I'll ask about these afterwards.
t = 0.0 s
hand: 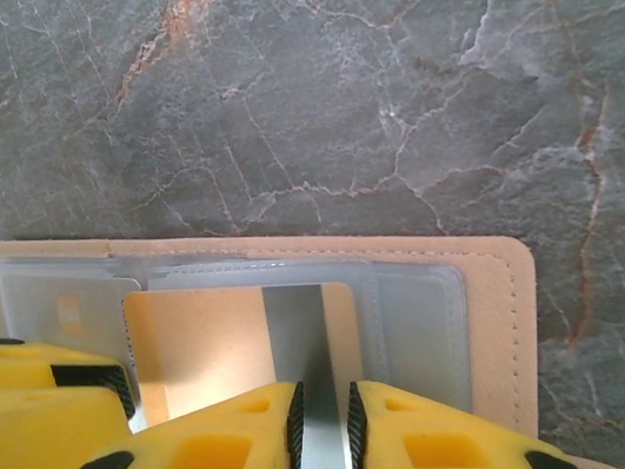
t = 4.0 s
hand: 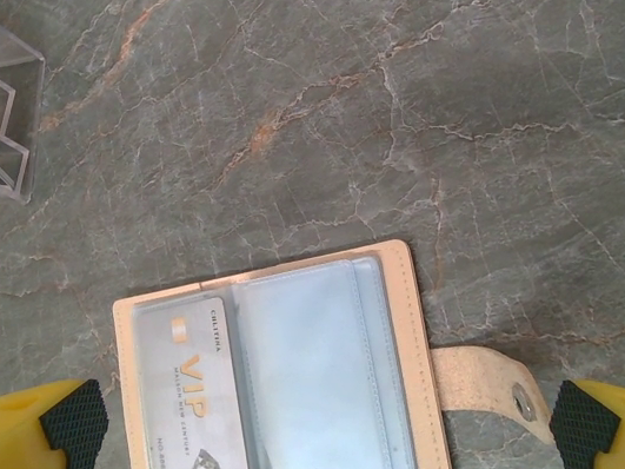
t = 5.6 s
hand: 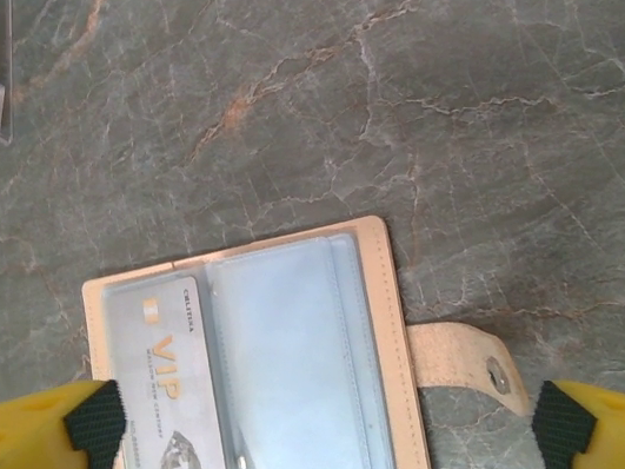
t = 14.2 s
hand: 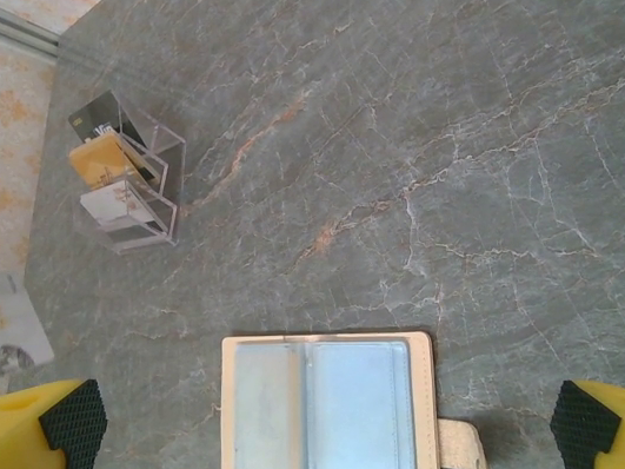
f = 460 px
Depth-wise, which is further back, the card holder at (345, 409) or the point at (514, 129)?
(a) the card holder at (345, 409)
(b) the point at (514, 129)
(a) the card holder at (345, 409)
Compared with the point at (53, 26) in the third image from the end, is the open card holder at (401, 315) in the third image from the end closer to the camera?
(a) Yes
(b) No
(a) Yes
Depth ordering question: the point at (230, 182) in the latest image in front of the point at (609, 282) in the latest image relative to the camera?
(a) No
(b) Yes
(a) No
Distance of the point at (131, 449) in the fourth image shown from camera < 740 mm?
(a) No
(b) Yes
(b) Yes
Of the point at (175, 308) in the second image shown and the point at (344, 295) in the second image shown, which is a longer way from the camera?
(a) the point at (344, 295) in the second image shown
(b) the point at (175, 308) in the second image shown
(b) the point at (175, 308) in the second image shown
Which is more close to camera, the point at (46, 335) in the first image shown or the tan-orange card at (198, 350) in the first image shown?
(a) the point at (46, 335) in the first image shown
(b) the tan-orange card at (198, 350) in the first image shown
(b) the tan-orange card at (198, 350) in the first image shown
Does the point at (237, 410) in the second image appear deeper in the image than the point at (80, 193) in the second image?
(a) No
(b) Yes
(a) No
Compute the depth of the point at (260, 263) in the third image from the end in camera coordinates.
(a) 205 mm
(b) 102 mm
(a) 205 mm
